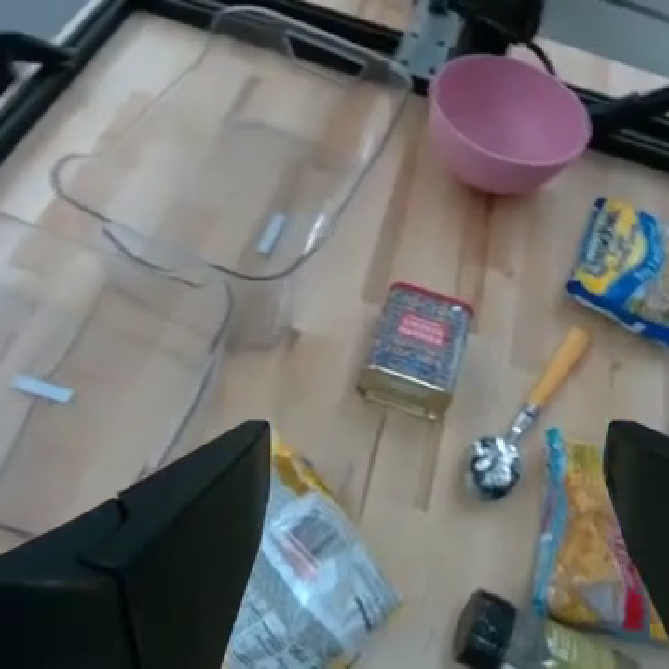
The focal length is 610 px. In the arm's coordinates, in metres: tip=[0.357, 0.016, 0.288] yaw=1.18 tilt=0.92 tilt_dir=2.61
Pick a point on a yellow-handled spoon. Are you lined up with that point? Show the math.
Yellow-handled spoon: at (496, 466)
Where the gripper would land if lowered vertically: (320, 622)
Gap right in the picture ≈ 0.116 m
Gap up in the picture ≈ 0.104 m
Picture right, in the arm's axes = (cos(yaw), sin(yaw)) = (cos(1.18), sin(1.18)) = (0.381, 0.925)
Picture up, in the arm's axes = (-sin(yaw), cos(yaw)) = (-0.925, 0.381)
Move = gap right * picture right + gap up * picture up = 0.116 * (0.381, 0.925) + 0.104 * (-0.925, 0.381) = (-0.052, 0.147) m
Goal = tip + move = (0.357, 0.016) + (-0.052, 0.147) = (0.305, 0.163) m
Distance to move = sqrt((-0.052)^2 + 0.147^2) = 0.156 m
Lined up (within 0.02 m)? 0.156 >= 0.02, so no
